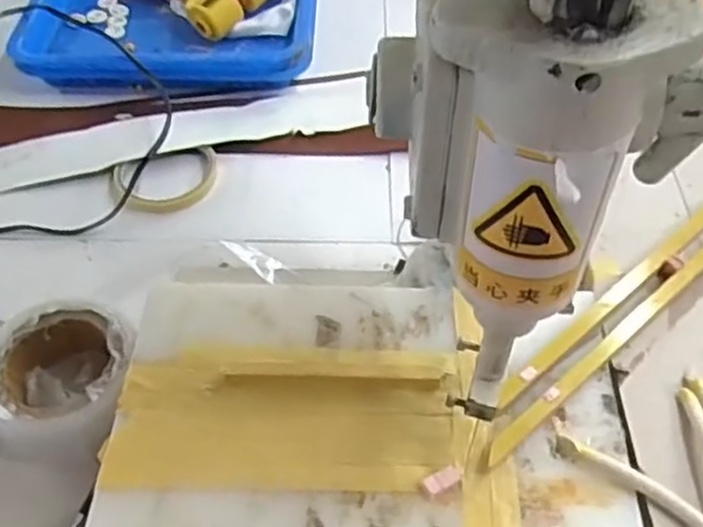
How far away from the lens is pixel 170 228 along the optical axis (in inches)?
23.88

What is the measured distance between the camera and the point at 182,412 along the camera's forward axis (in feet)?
1.454

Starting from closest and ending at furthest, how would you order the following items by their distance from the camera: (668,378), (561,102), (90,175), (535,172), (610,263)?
(561,102), (535,172), (668,378), (610,263), (90,175)

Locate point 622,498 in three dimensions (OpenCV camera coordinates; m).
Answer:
(0.147, 0.127, 0.411)

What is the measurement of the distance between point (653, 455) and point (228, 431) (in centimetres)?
24.2

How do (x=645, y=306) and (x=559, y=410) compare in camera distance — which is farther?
(x=645, y=306)

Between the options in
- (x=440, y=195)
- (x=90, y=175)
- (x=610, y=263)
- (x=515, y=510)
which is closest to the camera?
(x=440, y=195)

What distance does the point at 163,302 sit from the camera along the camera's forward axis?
19.25 inches

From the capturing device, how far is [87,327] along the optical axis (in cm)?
51.5

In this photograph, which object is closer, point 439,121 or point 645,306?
point 439,121

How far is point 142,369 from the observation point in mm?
463

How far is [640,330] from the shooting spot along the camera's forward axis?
478 mm

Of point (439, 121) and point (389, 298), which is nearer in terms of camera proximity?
point (439, 121)

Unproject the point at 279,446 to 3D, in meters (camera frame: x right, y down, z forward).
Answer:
(-0.041, 0.104, 0.433)

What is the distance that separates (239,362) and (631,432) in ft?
0.769

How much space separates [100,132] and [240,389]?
1.044 feet

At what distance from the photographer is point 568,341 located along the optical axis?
0.468 m

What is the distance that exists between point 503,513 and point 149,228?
0.354m

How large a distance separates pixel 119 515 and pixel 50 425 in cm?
8.9

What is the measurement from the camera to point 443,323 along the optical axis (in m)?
0.486

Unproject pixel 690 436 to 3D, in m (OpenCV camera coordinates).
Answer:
(0.194, 0.099, 0.432)

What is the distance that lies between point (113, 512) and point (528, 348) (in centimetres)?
25.8

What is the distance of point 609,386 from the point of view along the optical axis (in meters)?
0.455
